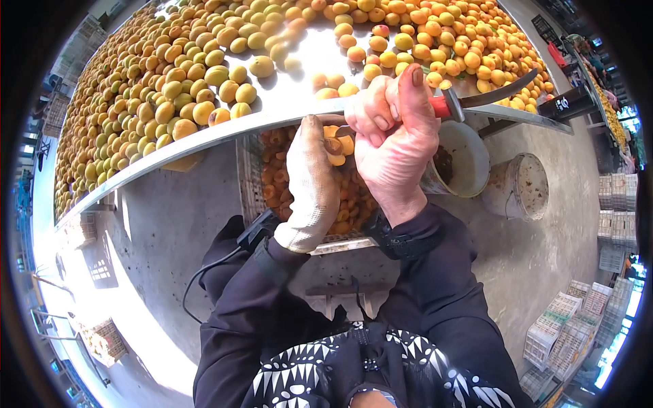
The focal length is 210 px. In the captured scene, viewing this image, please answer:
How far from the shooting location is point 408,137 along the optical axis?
0.141 meters

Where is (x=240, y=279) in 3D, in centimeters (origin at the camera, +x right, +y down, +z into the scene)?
(-12.1, 8.1, 24.5)

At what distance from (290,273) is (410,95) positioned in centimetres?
22.1

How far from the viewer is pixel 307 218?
21.8cm

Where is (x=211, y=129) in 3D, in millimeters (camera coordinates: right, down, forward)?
(-198, -141, 273)

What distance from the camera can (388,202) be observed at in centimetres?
19.8

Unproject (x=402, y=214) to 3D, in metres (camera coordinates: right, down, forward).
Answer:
(0.067, -0.003, 0.199)

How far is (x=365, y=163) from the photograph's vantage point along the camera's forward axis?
7.44 inches

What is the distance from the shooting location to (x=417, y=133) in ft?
0.440

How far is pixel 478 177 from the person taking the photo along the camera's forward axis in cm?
53.4

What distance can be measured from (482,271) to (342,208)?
0.743 m

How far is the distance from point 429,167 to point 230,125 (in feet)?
1.600

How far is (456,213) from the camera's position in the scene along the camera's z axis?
0.771 metres

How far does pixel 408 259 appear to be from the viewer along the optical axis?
9.07 inches

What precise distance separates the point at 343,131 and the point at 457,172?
0.616 meters

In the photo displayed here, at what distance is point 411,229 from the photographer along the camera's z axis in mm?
207
